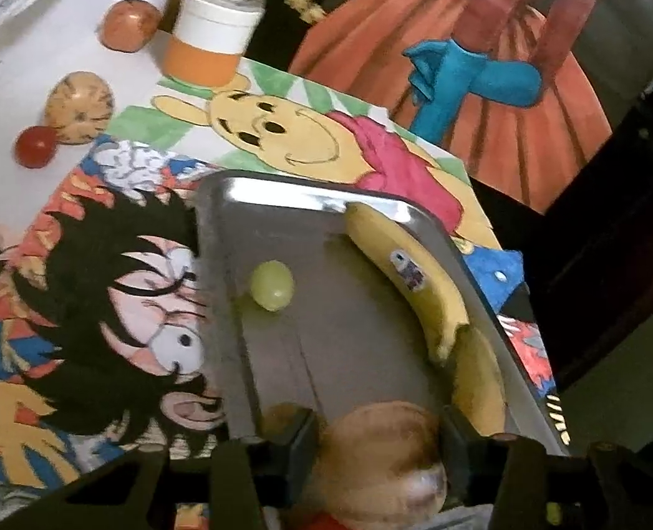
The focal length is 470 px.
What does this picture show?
A metal tray holding a banana, a green grape and a round brown item sits on colourful cartoon pictures, with dark gripper fingers at the bottom edge.
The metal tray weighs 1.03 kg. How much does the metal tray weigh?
1.03 kg
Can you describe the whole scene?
A shallow metal tray with a banana and a small green grape lies on a surface covered with bright cartoon artwork, including a yellow bear and a character with spiky black hair. An orange and white container and a few small round items sit near the upper left. Dark gripper fingers reach in from the bottom around a round brown object.
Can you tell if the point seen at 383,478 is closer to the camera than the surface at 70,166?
yes
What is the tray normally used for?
Holding or carrying food
